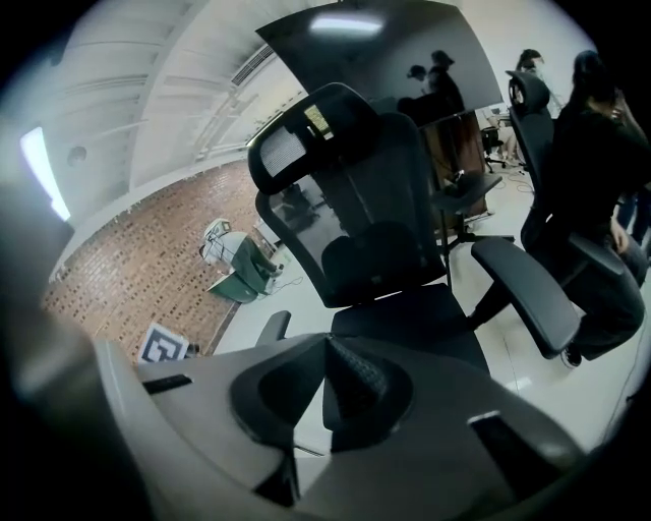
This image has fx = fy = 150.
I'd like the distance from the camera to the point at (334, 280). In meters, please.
0.544 meters
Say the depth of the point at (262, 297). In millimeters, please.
2294 millimeters
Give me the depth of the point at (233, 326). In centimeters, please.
211.6 centimeters
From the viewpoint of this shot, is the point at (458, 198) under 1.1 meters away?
Yes
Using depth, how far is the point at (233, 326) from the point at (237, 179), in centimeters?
316.7 centimeters
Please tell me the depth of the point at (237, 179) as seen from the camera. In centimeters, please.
309.0 centimeters
